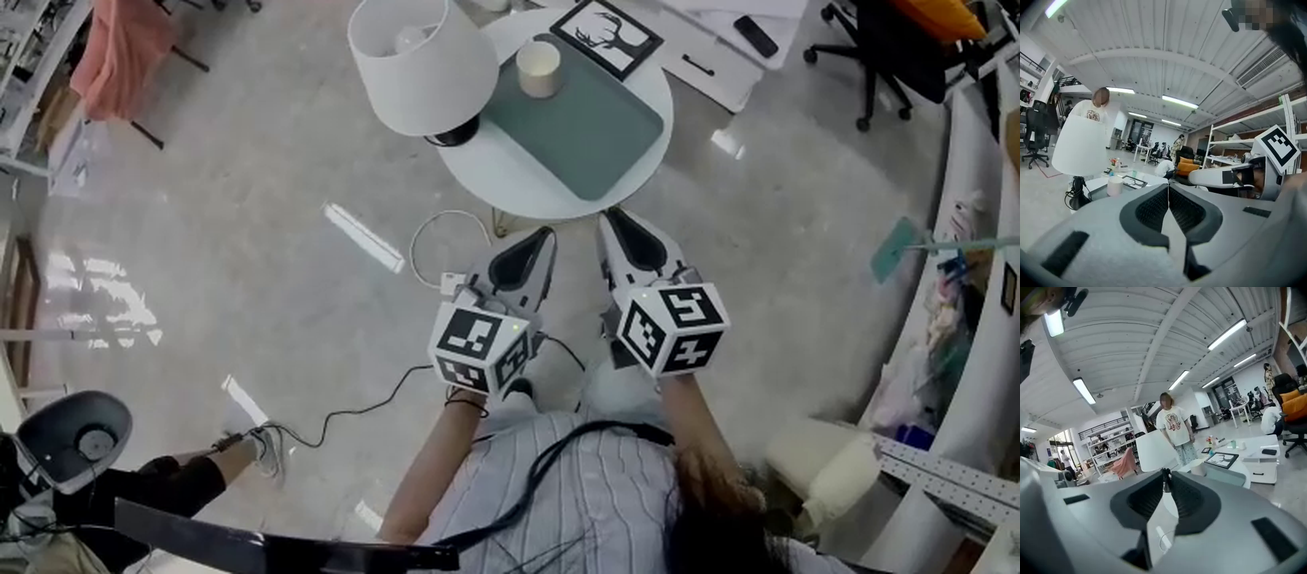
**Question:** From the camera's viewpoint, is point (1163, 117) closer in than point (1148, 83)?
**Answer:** no

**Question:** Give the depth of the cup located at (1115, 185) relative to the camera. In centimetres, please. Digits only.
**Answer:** 38

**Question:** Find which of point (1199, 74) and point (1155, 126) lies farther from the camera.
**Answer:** point (1155, 126)

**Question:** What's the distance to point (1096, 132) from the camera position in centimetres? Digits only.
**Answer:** 23

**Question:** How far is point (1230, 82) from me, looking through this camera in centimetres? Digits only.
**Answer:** 128

